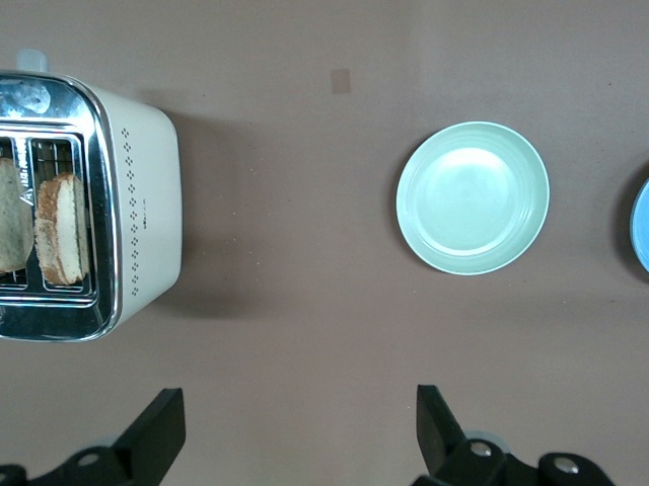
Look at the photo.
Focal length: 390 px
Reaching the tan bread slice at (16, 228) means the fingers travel 28 cm to the left, 6 cm up and 20 cm forward.
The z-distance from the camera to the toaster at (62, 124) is 34 cm.
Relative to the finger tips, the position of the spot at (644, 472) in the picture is lower.
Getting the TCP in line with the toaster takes 22 cm to the left and 15 cm up.
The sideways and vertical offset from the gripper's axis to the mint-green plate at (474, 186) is 20 cm to the right and 11 cm up.
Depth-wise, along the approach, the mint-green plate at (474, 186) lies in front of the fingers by 37 cm.
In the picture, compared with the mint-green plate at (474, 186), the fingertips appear lower.
